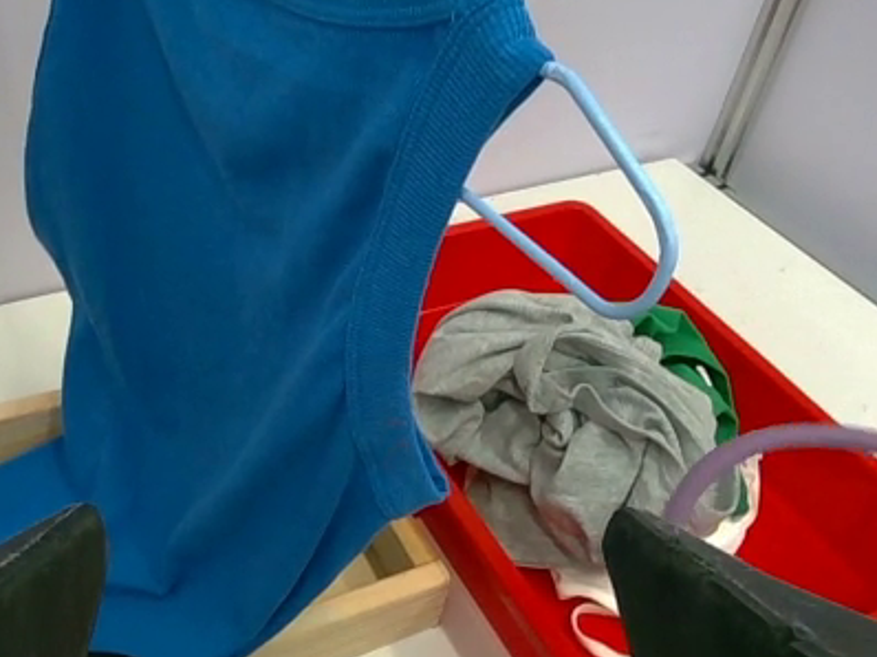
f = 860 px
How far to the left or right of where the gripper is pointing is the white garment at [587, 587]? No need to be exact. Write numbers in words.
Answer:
Fourteen centimetres to the right
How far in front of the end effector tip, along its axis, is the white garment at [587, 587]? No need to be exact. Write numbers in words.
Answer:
Nineteen centimetres
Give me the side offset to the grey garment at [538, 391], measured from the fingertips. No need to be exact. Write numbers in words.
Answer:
Ten centimetres to the right
